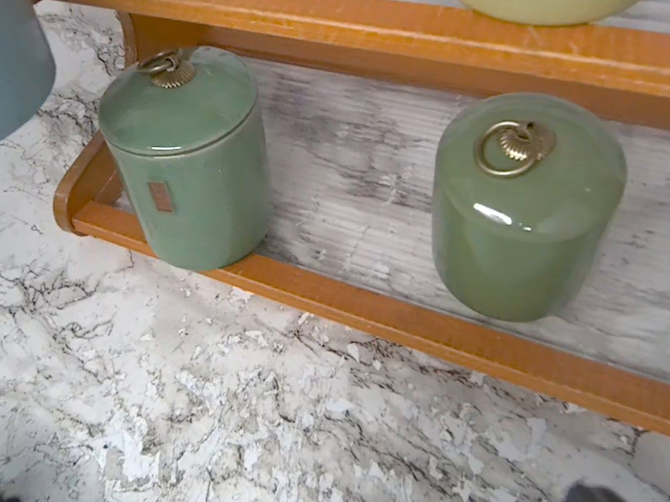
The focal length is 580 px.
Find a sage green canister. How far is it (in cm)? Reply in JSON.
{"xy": [530, 161], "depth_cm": 22.6}
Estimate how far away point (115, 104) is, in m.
0.27
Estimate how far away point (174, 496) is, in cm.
27.7
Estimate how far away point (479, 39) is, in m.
0.19
